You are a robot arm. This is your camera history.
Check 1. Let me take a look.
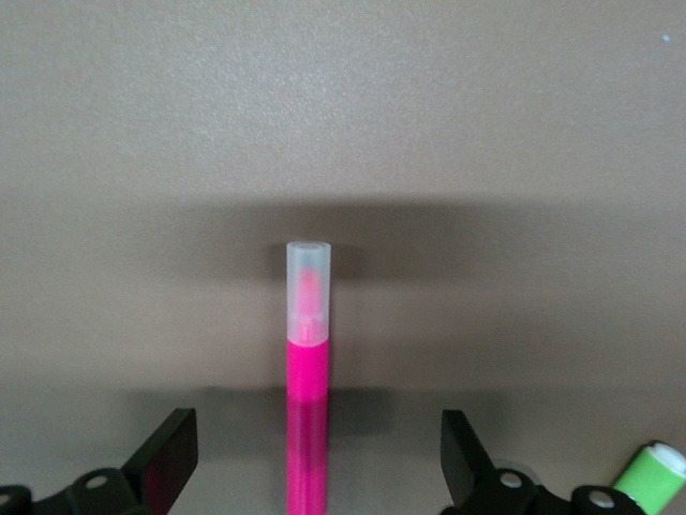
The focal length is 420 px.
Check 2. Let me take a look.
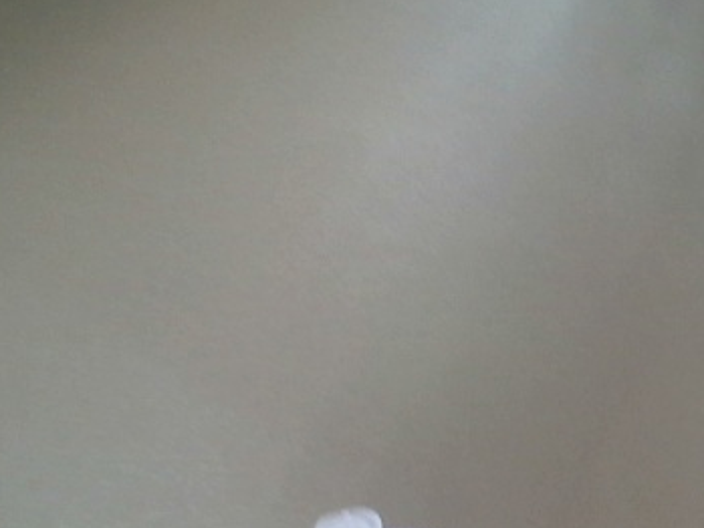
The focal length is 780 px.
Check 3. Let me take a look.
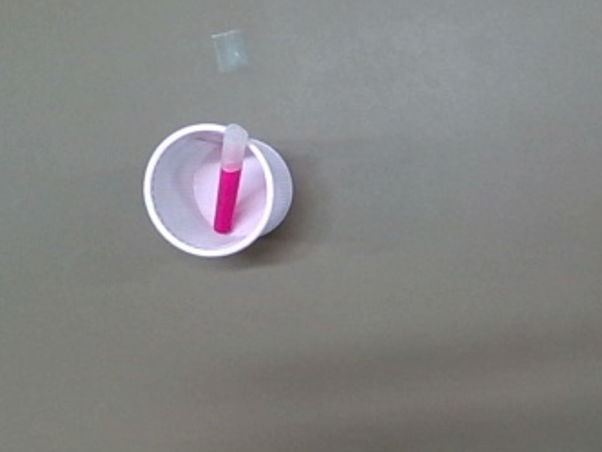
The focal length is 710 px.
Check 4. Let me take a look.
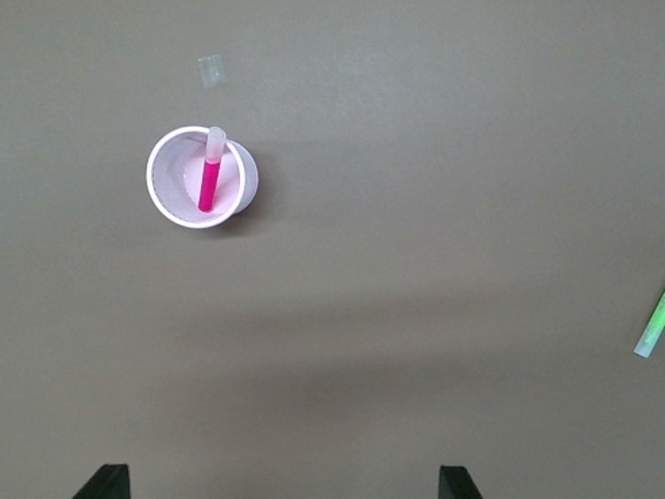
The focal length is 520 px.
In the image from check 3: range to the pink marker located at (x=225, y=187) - 523mm
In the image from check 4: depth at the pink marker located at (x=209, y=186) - 514mm
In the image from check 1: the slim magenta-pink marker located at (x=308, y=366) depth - 150mm
